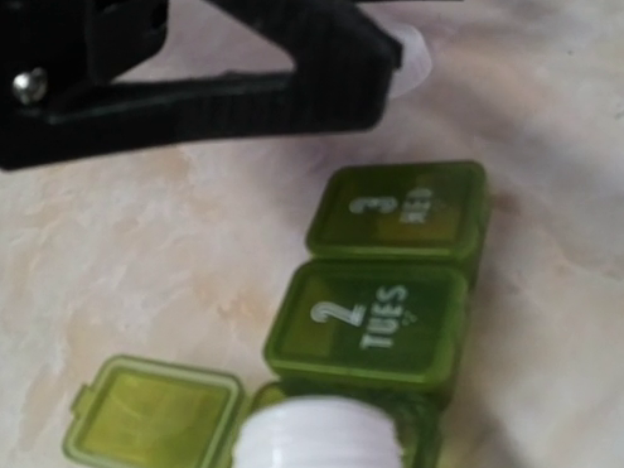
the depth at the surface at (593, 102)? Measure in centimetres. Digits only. 17.9
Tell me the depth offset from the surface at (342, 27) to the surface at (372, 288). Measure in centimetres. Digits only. 4.1
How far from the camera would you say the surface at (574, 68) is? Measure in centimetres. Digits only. 19.1
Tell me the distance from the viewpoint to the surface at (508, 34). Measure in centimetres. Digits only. 21.6
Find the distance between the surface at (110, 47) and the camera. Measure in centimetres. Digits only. 14.6
